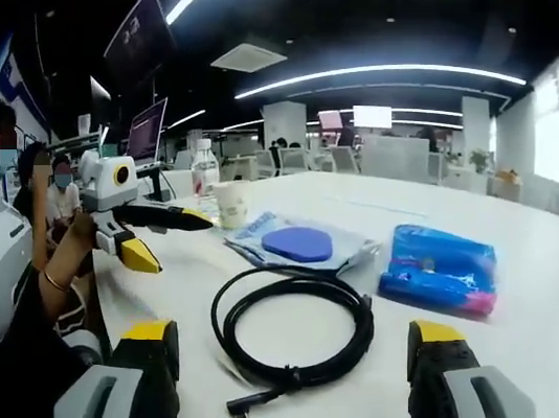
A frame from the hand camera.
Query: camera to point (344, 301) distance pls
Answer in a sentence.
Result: In camera coordinates, point (344, 301) has a depth of 19.2 cm.
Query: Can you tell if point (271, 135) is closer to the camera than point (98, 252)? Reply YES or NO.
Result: NO
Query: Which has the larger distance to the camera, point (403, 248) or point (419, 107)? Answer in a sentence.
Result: Checking point (403, 248) against point (419, 107), the farther from the camera turns out to be point (419, 107).
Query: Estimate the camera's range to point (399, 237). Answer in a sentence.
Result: The estimated depth of point (399, 237) from the camera is 21.8 cm.
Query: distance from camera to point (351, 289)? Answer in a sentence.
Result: Along the camera's viewing axis, point (351, 289) is 19.3 cm out.
